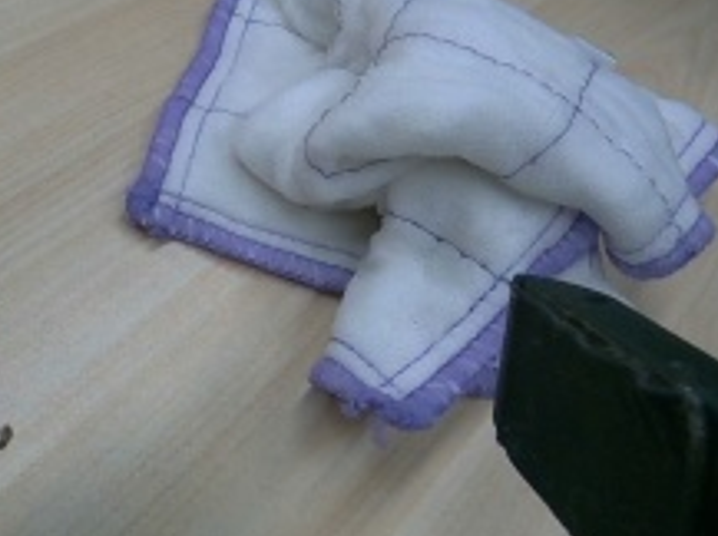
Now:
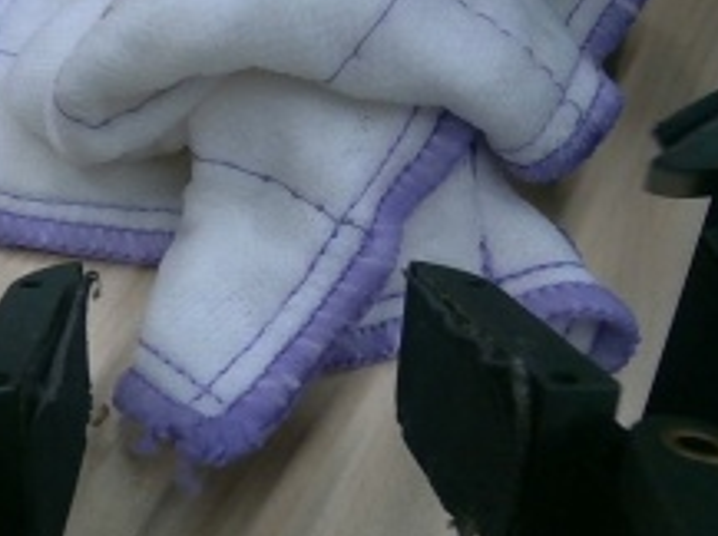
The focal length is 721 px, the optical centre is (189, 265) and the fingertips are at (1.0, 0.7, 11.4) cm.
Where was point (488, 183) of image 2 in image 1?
[596, 277]
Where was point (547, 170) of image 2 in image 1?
[648, 272]
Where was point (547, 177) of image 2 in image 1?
[647, 276]
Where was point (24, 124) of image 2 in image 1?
[246, 166]
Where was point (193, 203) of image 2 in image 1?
[380, 247]
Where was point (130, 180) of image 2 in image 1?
[318, 224]
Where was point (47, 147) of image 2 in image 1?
[265, 186]
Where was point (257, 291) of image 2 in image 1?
[428, 318]
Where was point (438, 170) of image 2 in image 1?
[568, 258]
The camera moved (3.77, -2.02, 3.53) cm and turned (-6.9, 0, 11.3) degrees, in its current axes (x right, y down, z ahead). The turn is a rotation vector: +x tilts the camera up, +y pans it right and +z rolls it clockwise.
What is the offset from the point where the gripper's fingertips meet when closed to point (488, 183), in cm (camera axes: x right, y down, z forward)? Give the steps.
Same point in image 1: (596, 277)
Lens distortion: small
With the camera's turn undone = (596, 277) rotated by (6.9, 0, -11.3) degrees = (587, 109)
Parallax in x = 587 - 488 = 99 px
Pixels from centre = 587 - 189 = 398 px
Depth = (focal length × move right - pixels from centre × move ahead) / parallax = (721 × 3.77 - 398 × 3.53) / 99 = (2718.17 - 1404.94) / 99 = 1313.23 / 99 = 13.3 cm
Right of the camera = (x - centre x) × depth / focal length = (488 - 189) × 13.3 / 721 = 5.5 cm
Down from the camera = (y - centre y) × depth / focal length = (183 - 265) × 13.3 / 721 = -1.5 cm
Offset = (right, down, depth) - fingertips = (5.5, -1.5, 13.3) - (1.0, 0.7, 11.4) = (4.5, -2.2, 1.9) cm
Is that point where the fingertips would close? no
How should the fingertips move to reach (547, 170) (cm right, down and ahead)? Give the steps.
Same point in image 1: (648, 272)
Lens distortion: small
With the camera's turn undone = (648, 272) rotated by (6.9, 0, -11.3) degrees = (638, 94)
Parallax in x = 638 - 547 = 91 px
Pixels from centre = 638 - 189 = 449 px
Depth = (focal length × move right - pixels from centre × move ahead) / parallax = (721 × 3.77 - 449 × 3.53) / 91 = (2718.17 - 1584.97) / 91 = 1133.2 / 91 = 12.5 cm
Right of the camera = (x - centre x) × depth / focal length = (547 - 189) × 12.5 / 721 = 6.2 cm
Down from the camera = (y - centre y) × depth / focal length = (170 - 265) × 12.5 / 721 = -1.6 cm
Offset = (right, down, depth) - fingertips = (6.2, -1.6, 12.5) - (1.0, 0.7, 11.4) = (5.2, -2.3, 1.1) cm
Is that point where the fingertips would close? no
